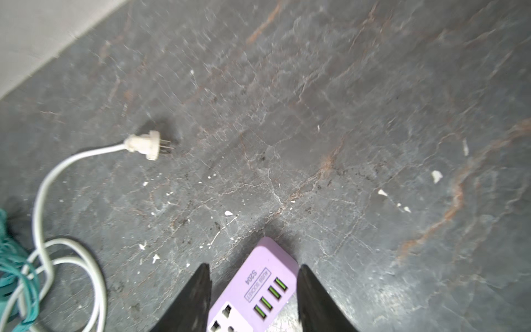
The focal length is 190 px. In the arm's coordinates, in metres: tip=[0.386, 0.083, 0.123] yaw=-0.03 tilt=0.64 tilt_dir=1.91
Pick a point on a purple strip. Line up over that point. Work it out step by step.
Purple strip: at (259, 287)
Spot straight below the gripper: (278, 228)
Gap right in the image ≈ -0.016 m
Gap up in the image ≈ -0.044 m
Image right, in the arm's axes = (cos(yaw), sin(yaw)) = (cos(-0.03), sin(-0.03)) = (1.000, -0.030)
Image up, in the arm's axes = (-sin(yaw), cos(yaw)) = (0.030, 1.000)
Move = gap right × image right + gap up × image up = -0.016 × (1.000, -0.030) + (-0.044) × (0.030, 1.000) = (-0.017, -0.044) m
Target = tip + move = (0.386, 0.083) + (-0.017, -0.044) = (0.369, 0.039) m
Distance to move = √((-0.017)² + (-0.044)²) = 0.047 m
Lined up before moving (within 0.02 m)? 0.047 ≥ 0.02, so no
